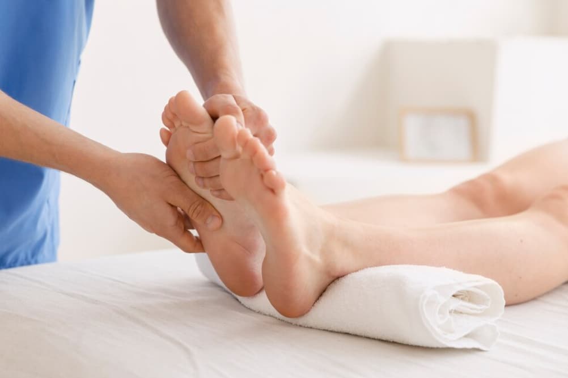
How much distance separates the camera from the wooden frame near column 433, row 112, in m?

approx. 3.11 m

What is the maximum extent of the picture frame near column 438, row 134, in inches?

approx. 8 in

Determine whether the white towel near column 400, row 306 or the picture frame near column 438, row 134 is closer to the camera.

the white towel

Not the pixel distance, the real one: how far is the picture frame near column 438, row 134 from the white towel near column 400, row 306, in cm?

approx. 182 cm

